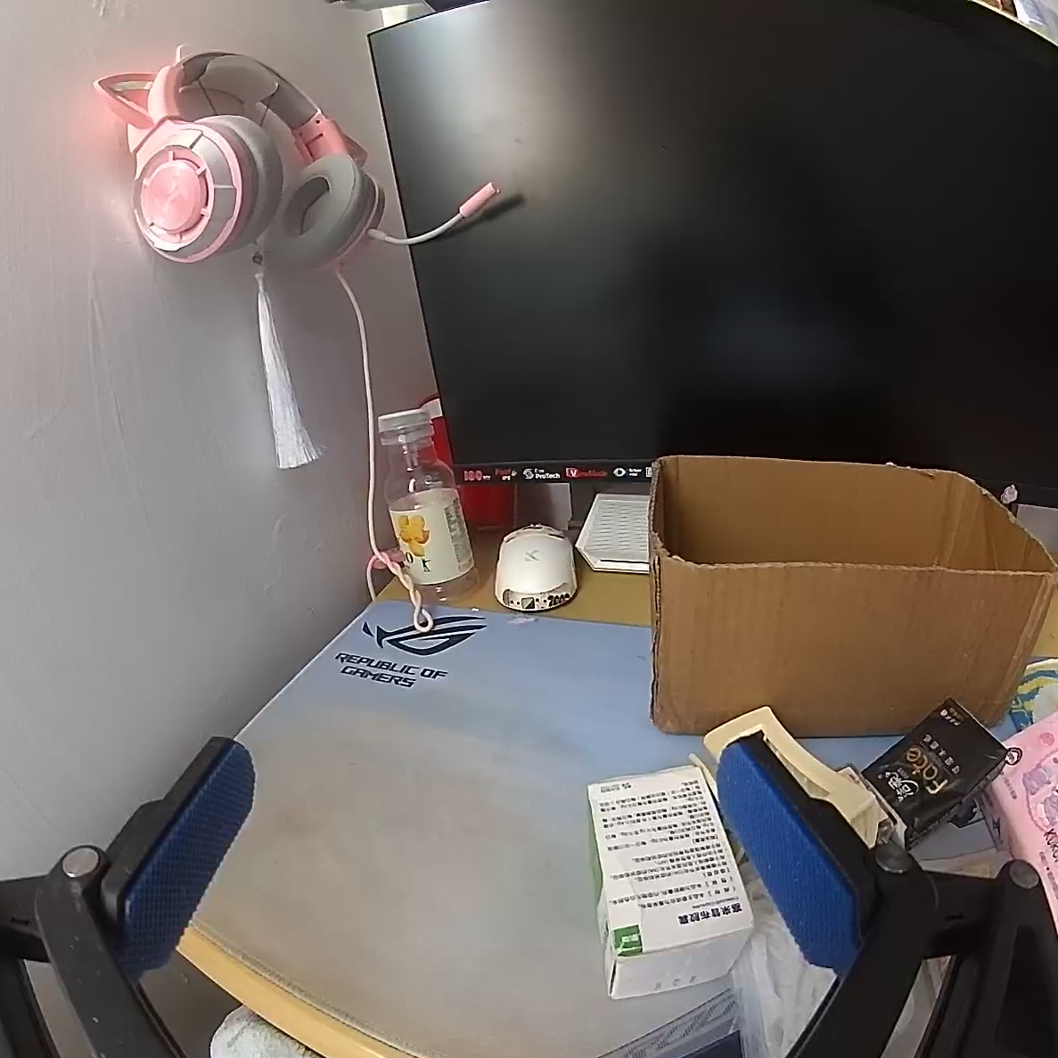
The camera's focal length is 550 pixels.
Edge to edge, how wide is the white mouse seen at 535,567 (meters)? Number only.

0.061

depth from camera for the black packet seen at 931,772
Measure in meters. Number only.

0.174

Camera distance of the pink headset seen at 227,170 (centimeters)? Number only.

20.9

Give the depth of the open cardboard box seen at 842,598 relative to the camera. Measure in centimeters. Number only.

20.0

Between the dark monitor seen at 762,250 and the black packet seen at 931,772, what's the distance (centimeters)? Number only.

29.9

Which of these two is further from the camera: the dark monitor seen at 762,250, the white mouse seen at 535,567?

white mouse

